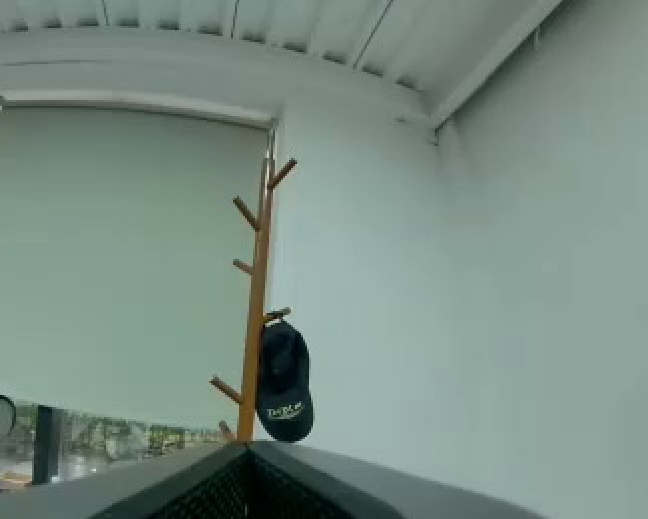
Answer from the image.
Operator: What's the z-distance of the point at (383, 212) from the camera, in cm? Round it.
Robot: 159
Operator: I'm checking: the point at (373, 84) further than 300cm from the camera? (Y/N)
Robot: N
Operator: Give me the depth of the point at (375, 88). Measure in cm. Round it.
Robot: 179
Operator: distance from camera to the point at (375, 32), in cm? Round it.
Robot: 157
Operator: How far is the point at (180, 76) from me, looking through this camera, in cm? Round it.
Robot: 143
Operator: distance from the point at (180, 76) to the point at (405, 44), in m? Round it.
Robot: 1.29
